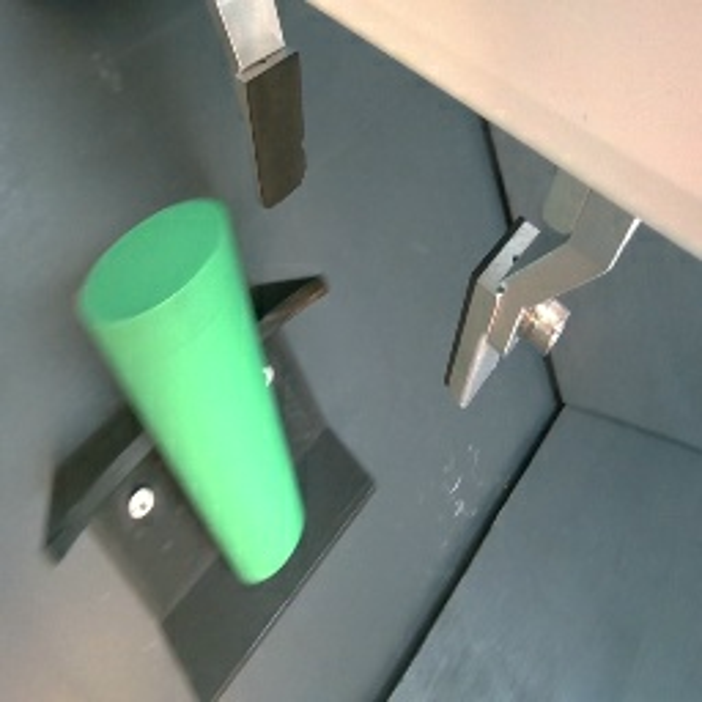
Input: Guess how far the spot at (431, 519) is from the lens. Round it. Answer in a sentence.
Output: The spot at (431, 519) appears at a camera distance of 32 centimetres.
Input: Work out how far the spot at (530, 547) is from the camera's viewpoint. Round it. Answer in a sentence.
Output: Relative to the camera, the spot at (530, 547) sits at a depth of 34 centimetres.
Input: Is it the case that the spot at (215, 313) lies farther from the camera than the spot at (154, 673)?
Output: no
